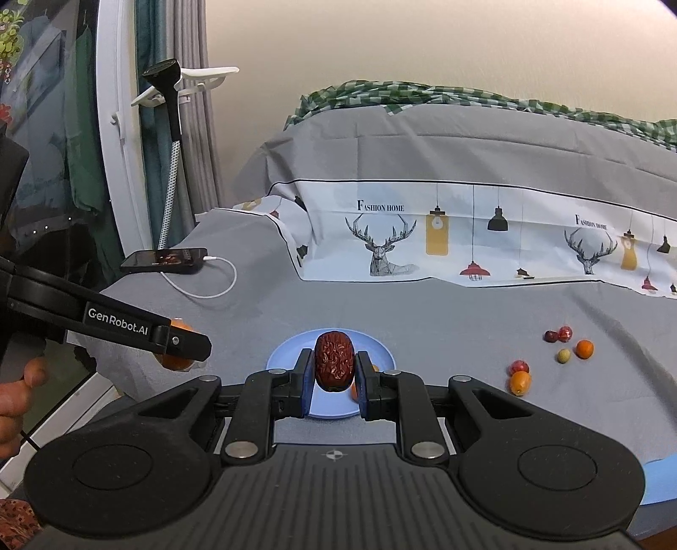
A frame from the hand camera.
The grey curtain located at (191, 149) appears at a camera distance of 85.2 cm.
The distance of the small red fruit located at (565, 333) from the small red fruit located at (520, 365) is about 15.9 cm.
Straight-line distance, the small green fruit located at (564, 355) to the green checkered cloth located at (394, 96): 77.2 cm.
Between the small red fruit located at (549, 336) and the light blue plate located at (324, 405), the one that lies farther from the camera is the small red fruit.
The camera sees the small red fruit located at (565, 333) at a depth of 48.4 cm.
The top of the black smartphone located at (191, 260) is 19.0 cm above the tabletop.
